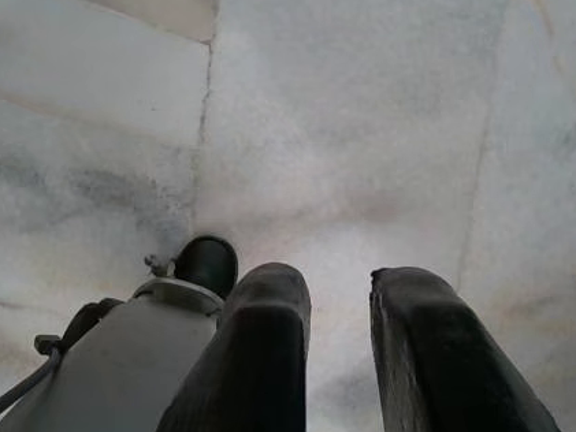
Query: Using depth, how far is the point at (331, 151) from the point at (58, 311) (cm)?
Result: 35.6 cm
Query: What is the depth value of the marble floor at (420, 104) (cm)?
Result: 62.6 cm
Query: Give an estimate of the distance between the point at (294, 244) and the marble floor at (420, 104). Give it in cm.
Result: 21.3 cm
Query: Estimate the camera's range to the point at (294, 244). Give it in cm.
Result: 63.1 cm
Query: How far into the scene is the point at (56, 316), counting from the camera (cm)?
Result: 62.3 cm
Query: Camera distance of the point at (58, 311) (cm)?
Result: 62.3 cm
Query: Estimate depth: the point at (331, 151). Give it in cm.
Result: 62.5 cm
